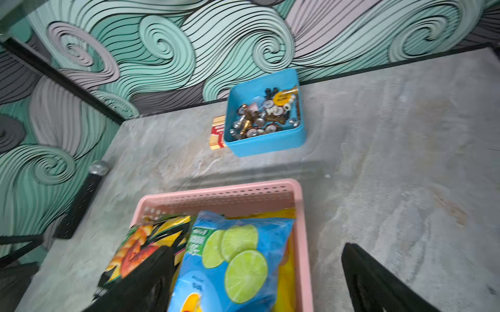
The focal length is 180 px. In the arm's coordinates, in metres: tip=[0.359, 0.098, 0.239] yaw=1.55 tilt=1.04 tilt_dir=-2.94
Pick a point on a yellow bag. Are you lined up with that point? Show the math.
Yellow bag: at (286, 270)
Going straight down, the gripper lands at: (297, 261)
Gap right in the picture ≈ -0.019 m
Gap up in the picture ≈ -0.010 m
Picture right, in the arm's axes = (cos(yaw), sin(yaw)) = (cos(1.55), sin(1.55)) = (0.021, 1.000)
Picture up, in the arm's axes = (-sin(yaw), cos(yaw)) = (-1.000, 0.021)
Move = gap right · picture right + gap up · picture up = -0.019 · (0.021, 1.000) + (-0.010) · (-1.000, 0.021) = (0.010, -0.019) m
New position = tip + move = (0.359, 0.098) + (0.010, -0.019) = (0.369, 0.079) m
Length of the move = √(0.010² + (-0.019)²) = 0.021 m
Lined up (within 0.02 m)? 0.021 ≥ 0.02, so no
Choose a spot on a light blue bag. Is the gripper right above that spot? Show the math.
Light blue bag: at (232, 265)
Going straight down, the gripper lands at: (297, 261)
Gap right in the picture ≈ -0.061 m
Gap up in the picture ≈ -0.005 m
Picture right, in the arm's axes = (cos(yaw), sin(yaw)) = (cos(1.55), sin(1.55)) = (0.021, 1.000)
Picture up, in the arm's axes = (-sin(yaw), cos(yaw)) = (-1.000, 0.021)
Move = gap right · picture right + gap up · picture up = -0.061 · (0.021, 1.000) + (-0.005) · (-1.000, 0.021) = (0.004, -0.061) m
New position = tip + move = (0.359, 0.098) + (0.004, -0.061) = (0.363, 0.037) m
Length of the move = √(0.004² + (-0.061)²) = 0.061 m
Lined up (within 0.02 m)? 0.061 ≥ 0.02, so no
